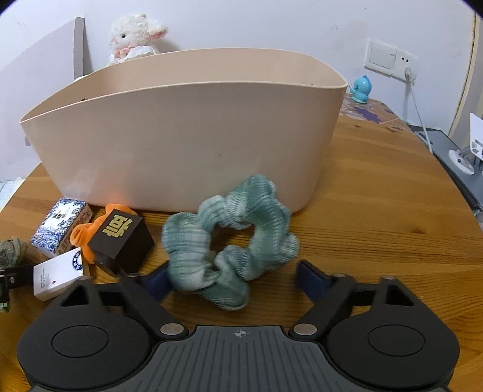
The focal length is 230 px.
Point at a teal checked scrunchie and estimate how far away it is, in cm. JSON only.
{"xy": [220, 279], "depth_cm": 13.1}
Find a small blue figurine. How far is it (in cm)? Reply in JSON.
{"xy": [363, 86], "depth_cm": 41.4}
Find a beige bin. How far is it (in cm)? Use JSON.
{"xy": [166, 131], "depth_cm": 12.9}
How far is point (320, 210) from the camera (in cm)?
20.3
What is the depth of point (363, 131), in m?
0.332
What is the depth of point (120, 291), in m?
0.077
